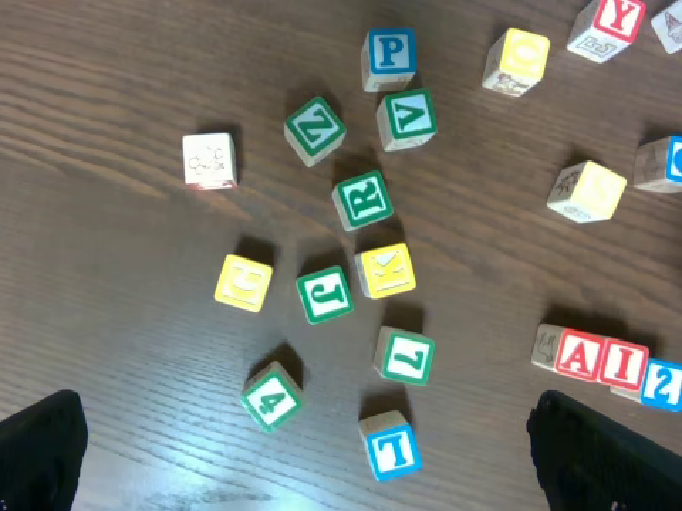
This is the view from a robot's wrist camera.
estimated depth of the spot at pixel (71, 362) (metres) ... 0.299
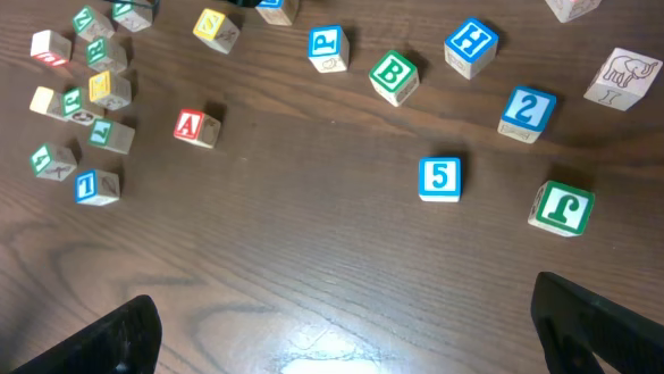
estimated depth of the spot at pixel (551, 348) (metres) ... 0.088
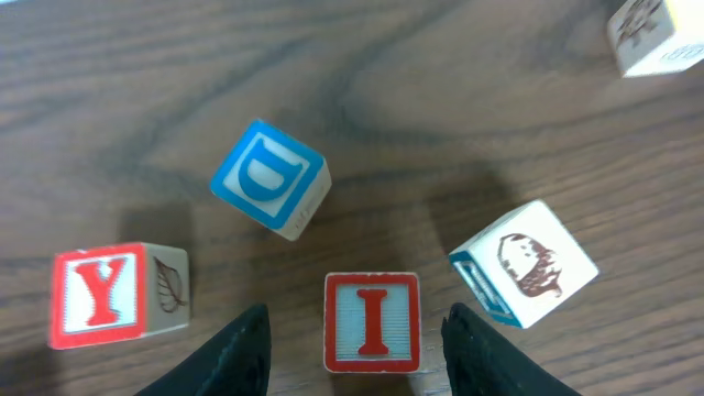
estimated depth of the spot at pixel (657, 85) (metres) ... 0.160
